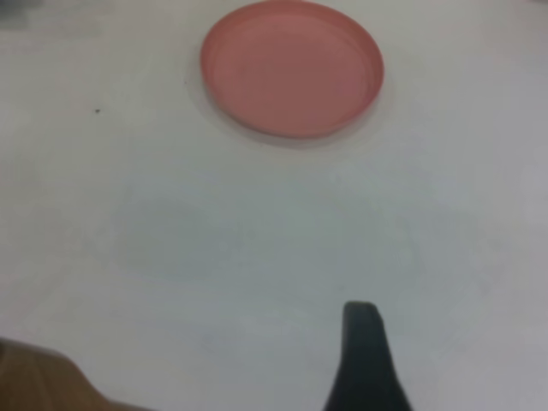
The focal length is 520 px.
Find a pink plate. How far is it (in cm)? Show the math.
Pixel: (292, 66)
Endpoints: (201, 69), (383, 69)
Size in the image = 383 - 201 = 182 px
Real size ≈ 19.8 cm
Depth = focal length * real size / size in the image = 520 * 19.8 / 182 = 56.6 cm
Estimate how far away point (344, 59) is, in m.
0.592
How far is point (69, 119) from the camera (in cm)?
53.7
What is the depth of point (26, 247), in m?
0.461
